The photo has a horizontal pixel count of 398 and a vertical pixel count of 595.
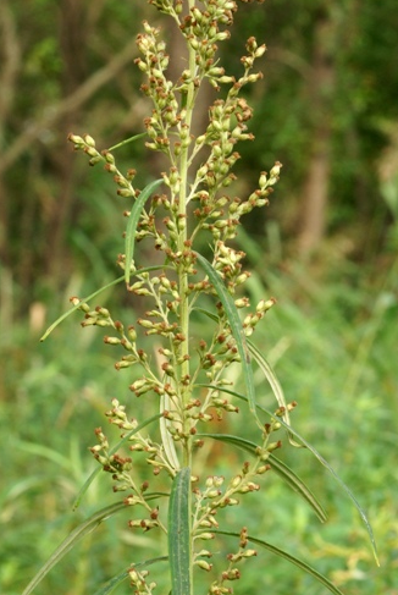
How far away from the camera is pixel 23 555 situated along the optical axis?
10.6 ft

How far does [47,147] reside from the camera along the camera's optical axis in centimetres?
2622

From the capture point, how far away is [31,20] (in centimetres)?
3021

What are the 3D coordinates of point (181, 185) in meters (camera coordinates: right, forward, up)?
(-0.02, 1.16, 0.10)

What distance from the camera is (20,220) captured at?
39184mm

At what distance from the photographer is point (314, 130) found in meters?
25.6

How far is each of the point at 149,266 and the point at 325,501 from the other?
8.34 ft

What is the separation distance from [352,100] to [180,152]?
26.5 meters

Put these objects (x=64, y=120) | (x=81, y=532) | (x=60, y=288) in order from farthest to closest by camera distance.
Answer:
(x=64, y=120)
(x=60, y=288)
(x=81, y=532)

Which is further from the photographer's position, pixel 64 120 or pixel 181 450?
pixel 64 120

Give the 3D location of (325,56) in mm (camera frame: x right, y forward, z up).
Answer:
(2524, 25379, 4803)

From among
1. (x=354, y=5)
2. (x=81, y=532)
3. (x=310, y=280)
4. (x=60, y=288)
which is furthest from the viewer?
(x=354, y=5)

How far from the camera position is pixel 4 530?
12.0 ft

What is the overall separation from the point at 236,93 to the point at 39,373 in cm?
358

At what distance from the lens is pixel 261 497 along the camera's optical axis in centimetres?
350

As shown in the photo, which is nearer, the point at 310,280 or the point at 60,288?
the point at 310,280

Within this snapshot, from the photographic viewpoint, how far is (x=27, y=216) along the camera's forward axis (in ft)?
60.6

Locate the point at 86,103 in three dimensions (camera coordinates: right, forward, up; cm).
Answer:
(-246, 2738, 421)

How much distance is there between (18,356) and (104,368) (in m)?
1.01

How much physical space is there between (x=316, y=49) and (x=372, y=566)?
23689 mm

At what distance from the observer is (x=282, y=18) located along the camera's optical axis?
26.7m

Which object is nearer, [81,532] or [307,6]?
[81,532]

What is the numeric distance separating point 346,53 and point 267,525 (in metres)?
23.9
